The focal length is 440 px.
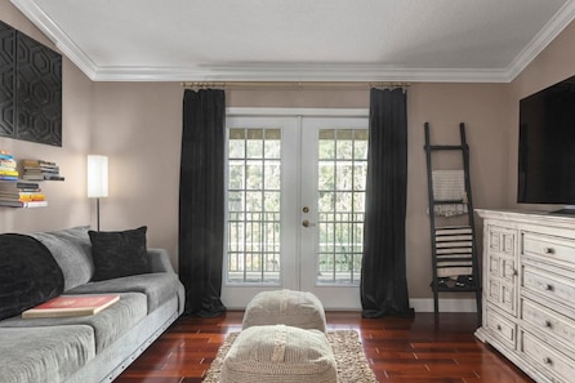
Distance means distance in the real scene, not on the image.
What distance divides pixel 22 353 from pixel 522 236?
297 centimetres

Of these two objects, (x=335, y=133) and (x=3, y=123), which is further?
(x=335, y=133)

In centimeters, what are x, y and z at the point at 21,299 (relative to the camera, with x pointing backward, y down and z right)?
(-266, 63, -155)

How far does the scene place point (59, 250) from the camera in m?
3.32

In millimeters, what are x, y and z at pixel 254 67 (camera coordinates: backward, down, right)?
(-4387, -1236, -321)

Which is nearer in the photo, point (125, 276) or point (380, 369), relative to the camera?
point (380, 369)

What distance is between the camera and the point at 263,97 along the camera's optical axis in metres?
4.51

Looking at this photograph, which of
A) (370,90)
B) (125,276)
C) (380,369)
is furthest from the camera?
(370,90)

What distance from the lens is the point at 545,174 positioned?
120 inches

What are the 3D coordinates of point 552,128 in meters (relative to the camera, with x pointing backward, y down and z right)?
(-2.98, -0.45, 1.88)

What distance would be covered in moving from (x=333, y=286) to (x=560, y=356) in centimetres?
230

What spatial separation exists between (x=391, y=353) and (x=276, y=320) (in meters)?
1.05

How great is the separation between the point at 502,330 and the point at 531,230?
86cm

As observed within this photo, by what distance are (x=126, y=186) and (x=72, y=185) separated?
51 centimetres

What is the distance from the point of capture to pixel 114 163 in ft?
15.1

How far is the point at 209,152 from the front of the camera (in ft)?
14.6

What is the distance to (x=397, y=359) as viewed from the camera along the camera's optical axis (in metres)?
3.13

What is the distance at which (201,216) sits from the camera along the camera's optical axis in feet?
14.5

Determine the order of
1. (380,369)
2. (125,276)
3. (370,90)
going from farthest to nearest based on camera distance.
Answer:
(370,90), (125,276), (380,369)

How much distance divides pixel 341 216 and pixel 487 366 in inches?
77.9

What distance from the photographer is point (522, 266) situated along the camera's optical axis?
9.58 feet

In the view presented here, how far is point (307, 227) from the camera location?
4.48 m
